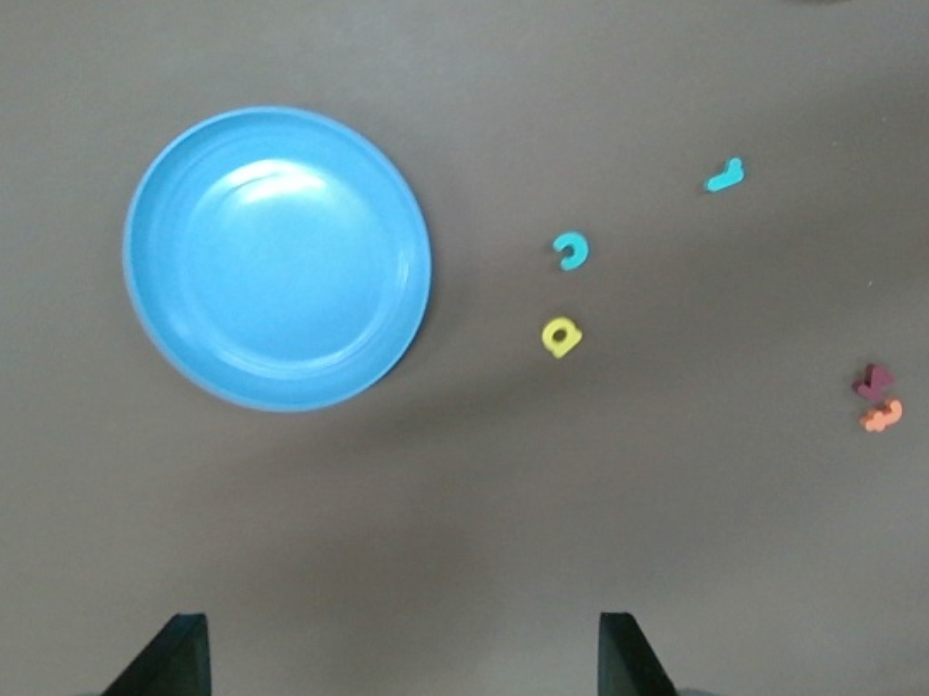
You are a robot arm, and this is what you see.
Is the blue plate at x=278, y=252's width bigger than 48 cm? nope
